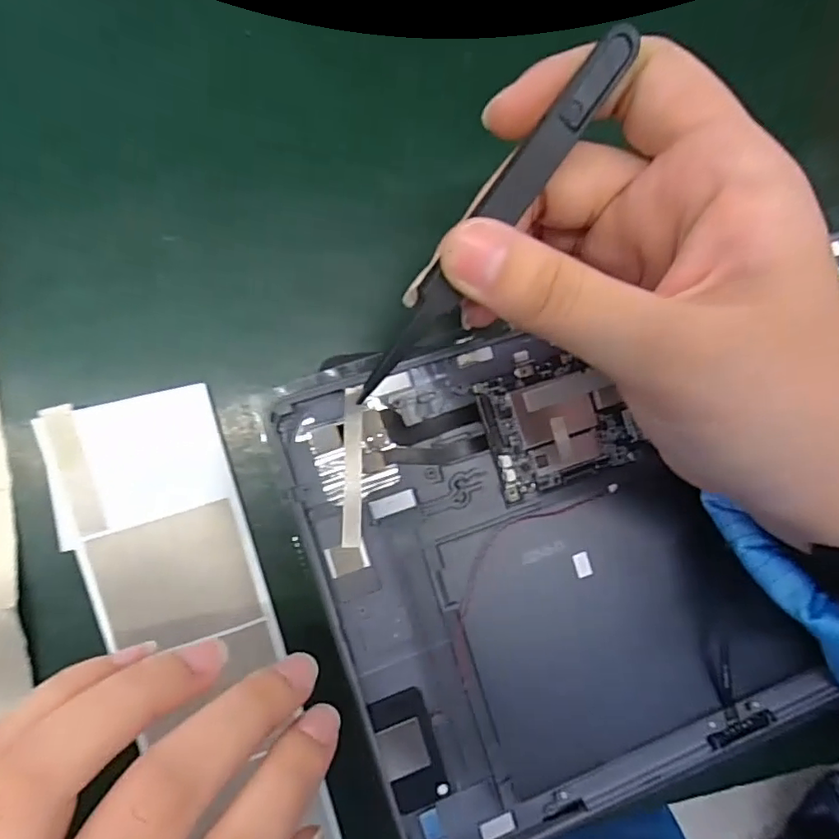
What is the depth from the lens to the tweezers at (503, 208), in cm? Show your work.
Edge pixels: (635, 28), (357, 402)
Physical size parallel to the image plane ≈ 12.0 cm
Apparent size = √((635 - 357)² + (402 - 28)²) = 466 px
Focal length ≈ 570 px
Distance = focal length · physical size / apparent size = 570 · 12.0 / 466 = 14.7 cm
